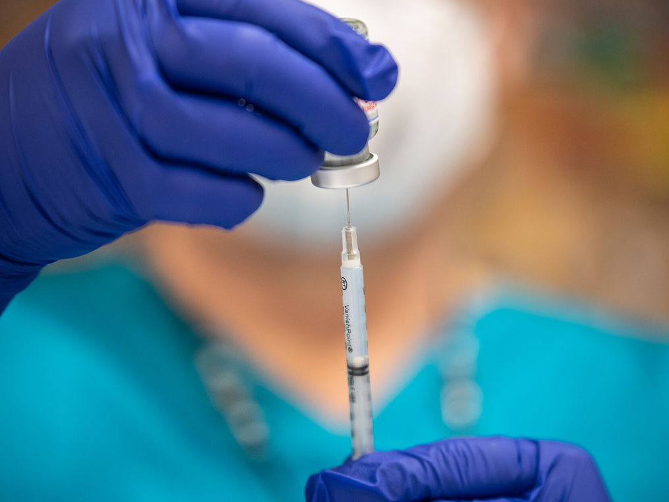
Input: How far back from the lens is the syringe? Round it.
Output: ~31 cm
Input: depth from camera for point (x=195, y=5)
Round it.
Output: ~28 cm
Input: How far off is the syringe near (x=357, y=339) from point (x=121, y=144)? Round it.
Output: ~9 cm
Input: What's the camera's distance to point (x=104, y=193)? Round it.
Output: ~28 cm
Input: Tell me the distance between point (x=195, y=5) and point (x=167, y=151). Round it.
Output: ~4 cm
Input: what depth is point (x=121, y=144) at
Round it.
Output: ~27 cm
